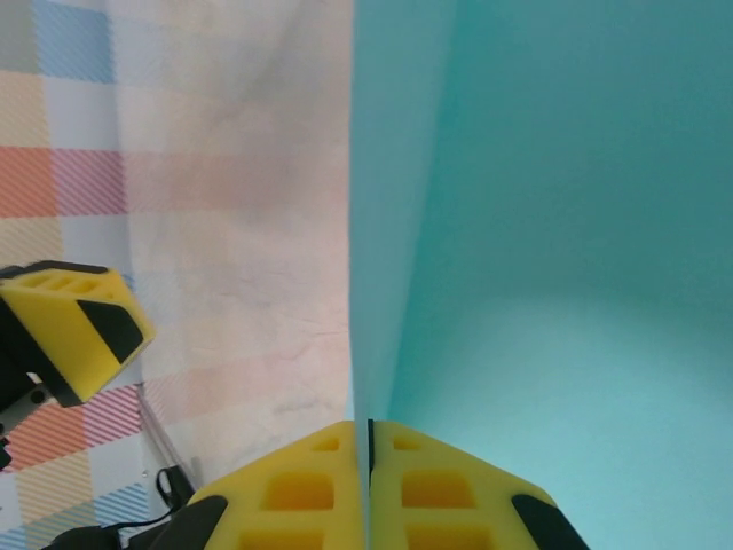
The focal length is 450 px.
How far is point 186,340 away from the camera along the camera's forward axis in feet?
1.421

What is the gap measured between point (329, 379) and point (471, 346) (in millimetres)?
98

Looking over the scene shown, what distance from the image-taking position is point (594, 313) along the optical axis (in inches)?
4.50

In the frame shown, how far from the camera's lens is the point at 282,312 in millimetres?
258

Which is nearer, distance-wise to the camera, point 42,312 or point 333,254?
point 42,312

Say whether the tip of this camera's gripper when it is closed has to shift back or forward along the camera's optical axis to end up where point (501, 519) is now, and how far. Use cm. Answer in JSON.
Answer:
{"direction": "back", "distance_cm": 3.6}

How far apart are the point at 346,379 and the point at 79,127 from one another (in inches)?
22.98

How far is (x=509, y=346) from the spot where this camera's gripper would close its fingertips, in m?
0.063

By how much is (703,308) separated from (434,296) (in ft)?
0.261

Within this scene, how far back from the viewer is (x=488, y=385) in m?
0.145

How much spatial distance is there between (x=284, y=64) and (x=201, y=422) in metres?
0.336

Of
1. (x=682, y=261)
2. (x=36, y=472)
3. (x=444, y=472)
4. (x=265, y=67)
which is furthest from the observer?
(x=36, y=472)

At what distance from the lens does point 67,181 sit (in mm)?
595

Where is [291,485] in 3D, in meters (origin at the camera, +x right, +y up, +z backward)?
(-0.011, -0.033, -0.070)

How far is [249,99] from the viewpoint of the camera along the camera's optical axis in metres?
0.259

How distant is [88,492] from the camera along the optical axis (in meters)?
0.682

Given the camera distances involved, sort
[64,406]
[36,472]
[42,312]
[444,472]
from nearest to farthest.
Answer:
1. [444,472]
2. [42,312]
3. [64,406]
4. [36,472]

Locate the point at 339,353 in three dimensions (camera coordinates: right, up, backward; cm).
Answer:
(-1.0, -3.7, -21.6)

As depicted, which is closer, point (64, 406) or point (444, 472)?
point (444, 472)

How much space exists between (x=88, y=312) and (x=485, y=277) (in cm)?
14.1

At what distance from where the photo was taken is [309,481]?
0.070 metres

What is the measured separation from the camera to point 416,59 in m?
0.152

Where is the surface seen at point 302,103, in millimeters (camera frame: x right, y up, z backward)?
(-28, 83, -214)

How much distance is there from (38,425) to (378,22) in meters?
0.718

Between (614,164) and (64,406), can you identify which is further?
(64,406)

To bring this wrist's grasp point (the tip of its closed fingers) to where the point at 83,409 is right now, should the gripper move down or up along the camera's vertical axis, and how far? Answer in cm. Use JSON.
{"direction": "down", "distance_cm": 16.1}

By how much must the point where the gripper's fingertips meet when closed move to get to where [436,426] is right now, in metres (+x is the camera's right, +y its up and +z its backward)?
(0.027, -0.021, -0.073)
